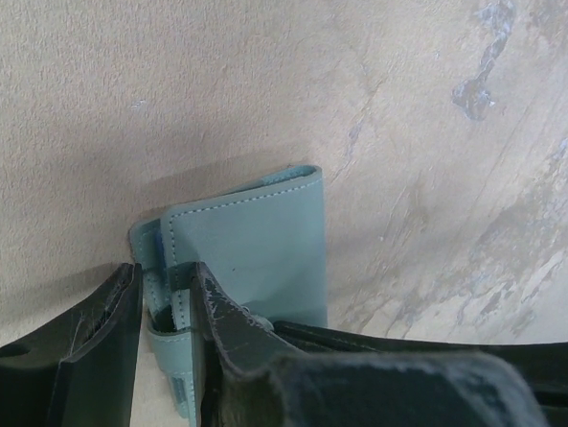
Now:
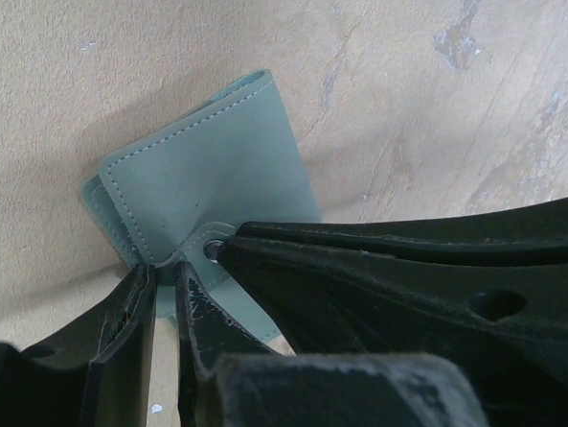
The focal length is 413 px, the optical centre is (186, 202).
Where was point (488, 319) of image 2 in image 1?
moved
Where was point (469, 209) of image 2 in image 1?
[478, 249]
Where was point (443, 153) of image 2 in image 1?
[456, 197]
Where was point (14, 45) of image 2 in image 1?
[73, 104]
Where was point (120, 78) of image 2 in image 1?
[165, 132]
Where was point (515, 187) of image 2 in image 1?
[522, 228]
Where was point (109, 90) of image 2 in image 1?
[155, 143]
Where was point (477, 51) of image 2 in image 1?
[492, 103]
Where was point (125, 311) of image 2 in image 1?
on the gripper
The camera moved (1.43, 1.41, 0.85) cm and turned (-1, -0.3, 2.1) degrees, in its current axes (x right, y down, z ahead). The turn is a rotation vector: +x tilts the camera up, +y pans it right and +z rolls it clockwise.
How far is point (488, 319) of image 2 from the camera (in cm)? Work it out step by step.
In image 1: it moved, so can't triangulate
Depth ≈ 8.3 cm
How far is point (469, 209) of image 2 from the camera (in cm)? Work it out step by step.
In image 1: (478, 249)
Lens distortion: small
Corrected for the turn = (478, 249) rotated by (1, 0.3, -2.1) degrees = (482, 231)
Parallax in y = 231 − 209 = 22 px
Pixels from centre = 231 − 202 = 29 px
Depth = (focal length × move down − pixels from centre × move ahead) / parallax = (413 × 1.41 − 29 × 0.85) / 22 = (582.33 − 24.65) / 22 = 557.68 / 22 = 25.3 cm
